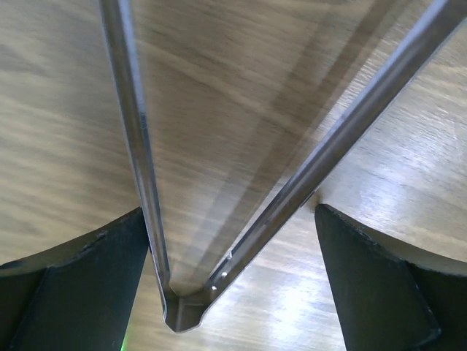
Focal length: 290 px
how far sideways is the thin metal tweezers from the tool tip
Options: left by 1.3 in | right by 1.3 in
left by 1.3 in
